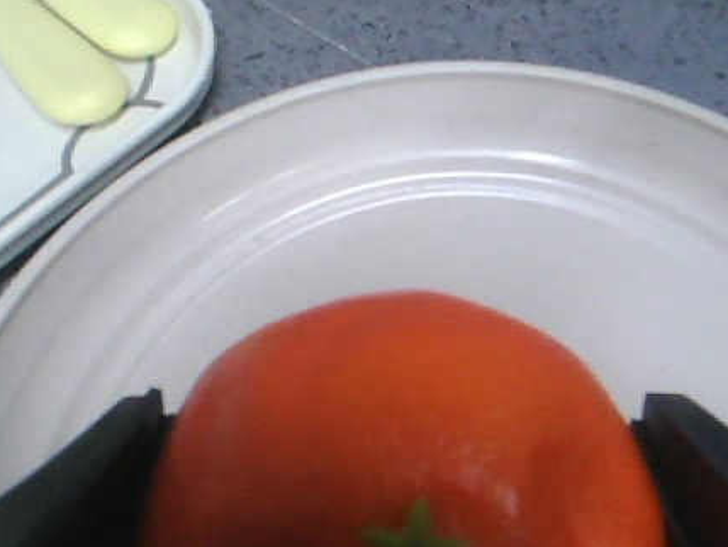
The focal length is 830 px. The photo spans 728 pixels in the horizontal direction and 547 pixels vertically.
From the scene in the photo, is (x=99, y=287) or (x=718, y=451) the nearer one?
(x=718, y=451)

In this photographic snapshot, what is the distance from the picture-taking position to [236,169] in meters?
0.184

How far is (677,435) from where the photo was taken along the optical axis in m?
0.098

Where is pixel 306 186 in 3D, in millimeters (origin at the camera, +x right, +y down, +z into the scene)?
(-13, -20, 190)

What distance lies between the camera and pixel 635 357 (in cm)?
17.5

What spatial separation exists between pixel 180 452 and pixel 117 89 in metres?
0.138

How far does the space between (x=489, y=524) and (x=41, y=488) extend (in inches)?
1.79

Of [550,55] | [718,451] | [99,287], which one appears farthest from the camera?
[550,55]

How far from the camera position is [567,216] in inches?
7.44

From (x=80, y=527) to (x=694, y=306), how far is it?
0.137m

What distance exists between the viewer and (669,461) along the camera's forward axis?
0.329ft

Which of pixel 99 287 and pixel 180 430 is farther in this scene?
pixel 99 287

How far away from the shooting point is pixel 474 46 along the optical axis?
0.748 ft

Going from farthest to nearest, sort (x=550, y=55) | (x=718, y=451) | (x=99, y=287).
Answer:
(x=550, y=55), (x=99, y=287), (x=718, y=451)

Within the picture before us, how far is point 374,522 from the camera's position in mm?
85

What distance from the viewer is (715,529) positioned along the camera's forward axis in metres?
0.089

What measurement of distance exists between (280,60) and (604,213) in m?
0.098

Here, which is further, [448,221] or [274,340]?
[448,221]

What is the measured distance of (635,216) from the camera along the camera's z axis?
0.609 ft

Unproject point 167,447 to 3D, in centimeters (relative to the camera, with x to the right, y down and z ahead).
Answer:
(-2.4, 2.1, 10.3)

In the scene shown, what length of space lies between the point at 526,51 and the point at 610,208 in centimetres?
6.1

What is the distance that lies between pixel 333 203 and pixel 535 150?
4.8 centimetres

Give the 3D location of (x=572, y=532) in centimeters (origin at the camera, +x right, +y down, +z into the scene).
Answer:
(2.2, 2.7, 8.6)
